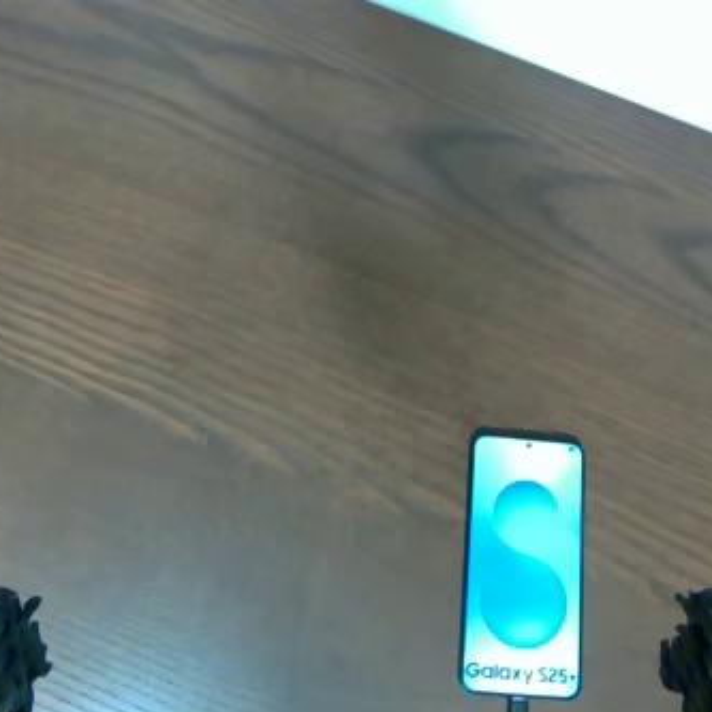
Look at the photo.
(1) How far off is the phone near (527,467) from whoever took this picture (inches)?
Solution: Around 17.6 in.
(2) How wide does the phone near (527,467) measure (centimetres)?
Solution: 7.5 cm, roughly.
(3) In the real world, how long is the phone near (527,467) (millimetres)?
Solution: Around 161 mm, longest side.
